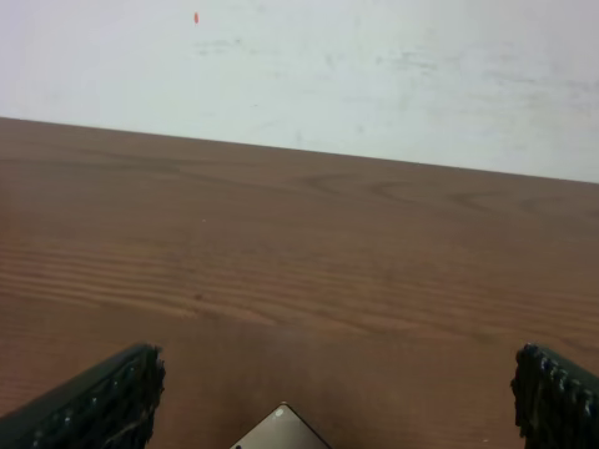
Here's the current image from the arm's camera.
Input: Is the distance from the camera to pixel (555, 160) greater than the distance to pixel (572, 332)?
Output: Yes.
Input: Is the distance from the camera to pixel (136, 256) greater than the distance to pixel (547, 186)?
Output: No.
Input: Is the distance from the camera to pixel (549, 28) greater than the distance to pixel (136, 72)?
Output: No.
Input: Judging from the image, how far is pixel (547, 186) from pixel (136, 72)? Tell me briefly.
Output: 24.2 in
